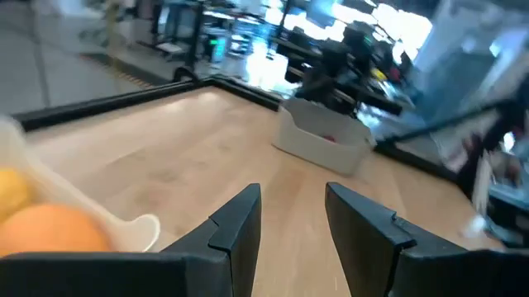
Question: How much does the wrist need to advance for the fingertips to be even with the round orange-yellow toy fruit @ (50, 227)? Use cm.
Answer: 5.3 centimetres ahead.

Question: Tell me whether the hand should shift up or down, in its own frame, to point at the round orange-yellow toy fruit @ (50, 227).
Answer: Move down.

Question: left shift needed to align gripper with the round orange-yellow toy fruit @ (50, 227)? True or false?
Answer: true

